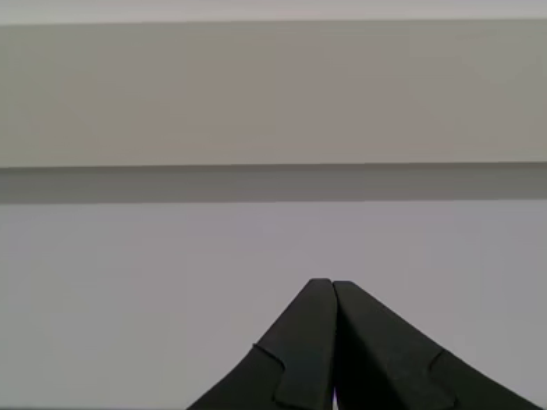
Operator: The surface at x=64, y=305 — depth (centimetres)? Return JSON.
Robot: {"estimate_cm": 53.7}
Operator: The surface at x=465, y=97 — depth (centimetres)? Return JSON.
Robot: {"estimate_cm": 42.0}
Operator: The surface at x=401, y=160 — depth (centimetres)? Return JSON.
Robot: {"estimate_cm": 44.1}
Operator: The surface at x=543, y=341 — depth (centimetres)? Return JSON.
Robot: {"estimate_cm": 51.3}
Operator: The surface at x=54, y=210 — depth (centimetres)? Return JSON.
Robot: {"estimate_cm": 51.6}
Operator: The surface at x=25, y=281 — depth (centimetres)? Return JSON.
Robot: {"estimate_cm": 53.4}
